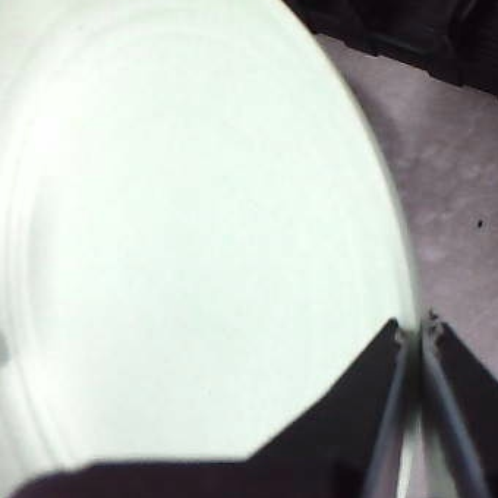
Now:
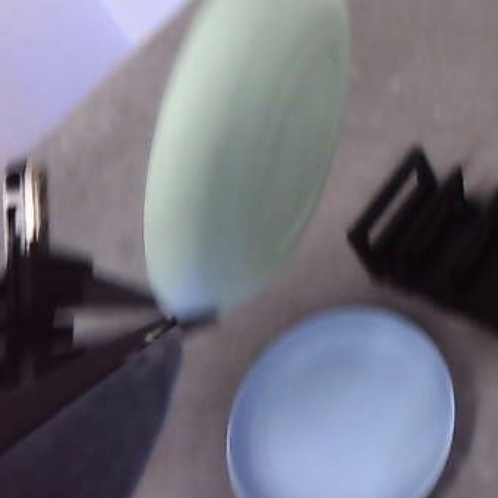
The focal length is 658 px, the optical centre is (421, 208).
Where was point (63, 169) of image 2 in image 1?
out of view
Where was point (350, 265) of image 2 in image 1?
out of view
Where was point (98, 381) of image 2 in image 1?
on the gripper
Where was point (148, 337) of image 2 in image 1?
on the gripper
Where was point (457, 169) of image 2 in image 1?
out of view
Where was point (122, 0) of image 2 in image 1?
out of view
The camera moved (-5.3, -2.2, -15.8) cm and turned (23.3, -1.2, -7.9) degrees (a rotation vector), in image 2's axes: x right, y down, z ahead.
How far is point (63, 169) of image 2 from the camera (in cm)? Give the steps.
In image 1: out of view, so can't triangulate
Depth ≈ 85.2 cm
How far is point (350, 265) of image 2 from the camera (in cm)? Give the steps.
In image 1: out of view, so can't triangulate
Depth ≈ 67.3 cm
